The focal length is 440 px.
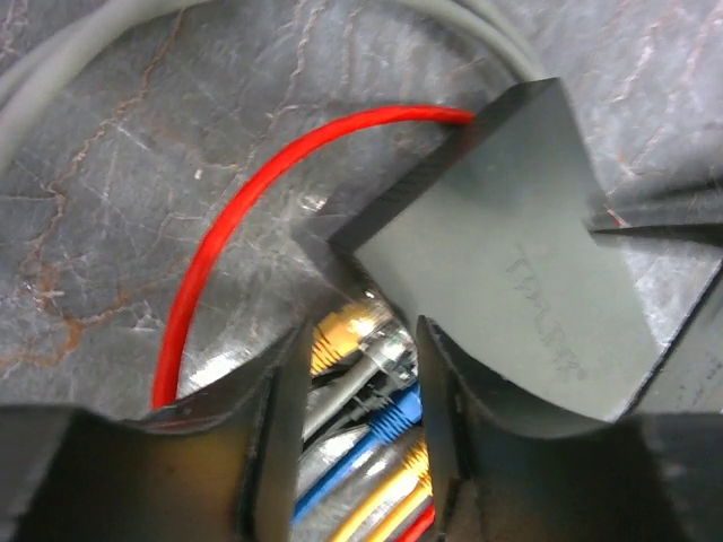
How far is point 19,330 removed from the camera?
125 millimetres

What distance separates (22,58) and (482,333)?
0.544 ft

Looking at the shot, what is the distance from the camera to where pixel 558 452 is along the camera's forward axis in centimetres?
4.4

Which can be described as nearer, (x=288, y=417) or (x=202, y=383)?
(x=288, y=417)

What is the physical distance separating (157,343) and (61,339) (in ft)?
0.086

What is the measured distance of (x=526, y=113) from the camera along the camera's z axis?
0.509 feet

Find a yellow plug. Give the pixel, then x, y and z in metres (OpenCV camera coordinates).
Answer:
[342, 331], at (-0.009, 0.021, 0.158)

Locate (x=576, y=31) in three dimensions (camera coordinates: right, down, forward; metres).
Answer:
(0.095, -0.110, 0.199)

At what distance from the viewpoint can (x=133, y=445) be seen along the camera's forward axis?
0.136ft

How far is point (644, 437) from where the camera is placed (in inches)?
1.28

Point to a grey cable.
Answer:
(68, 78)

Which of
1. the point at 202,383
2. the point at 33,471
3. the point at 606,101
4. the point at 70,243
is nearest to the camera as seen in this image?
the point at 33,471

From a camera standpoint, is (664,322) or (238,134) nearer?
(238,134)

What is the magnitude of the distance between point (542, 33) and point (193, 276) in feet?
0.579

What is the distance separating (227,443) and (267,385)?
30 millimetres

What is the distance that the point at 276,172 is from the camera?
13.2cm

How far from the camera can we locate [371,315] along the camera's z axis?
161mm

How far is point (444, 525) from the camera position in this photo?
9.3 cm

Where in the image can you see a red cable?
(215, 243)

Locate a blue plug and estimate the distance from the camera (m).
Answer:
[395,416], 0.175 m

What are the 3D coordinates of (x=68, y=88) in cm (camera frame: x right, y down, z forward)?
(-8.0, -4.9, 11.7)
